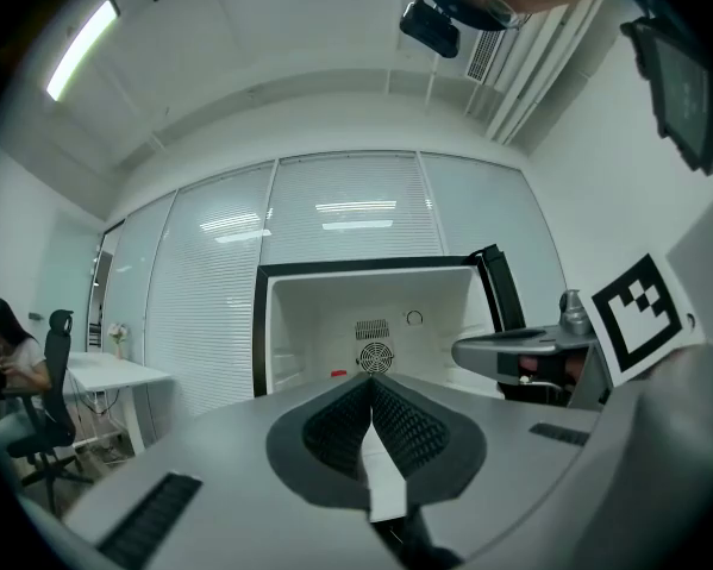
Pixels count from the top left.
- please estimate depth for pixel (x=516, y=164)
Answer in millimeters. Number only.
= 1146
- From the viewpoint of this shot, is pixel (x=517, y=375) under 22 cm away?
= yes
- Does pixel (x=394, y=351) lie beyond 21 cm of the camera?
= yes
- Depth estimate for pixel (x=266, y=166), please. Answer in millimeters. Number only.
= 1182
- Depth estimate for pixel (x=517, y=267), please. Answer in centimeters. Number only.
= 94.0
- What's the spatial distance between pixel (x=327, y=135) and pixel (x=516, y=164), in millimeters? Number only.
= 1774
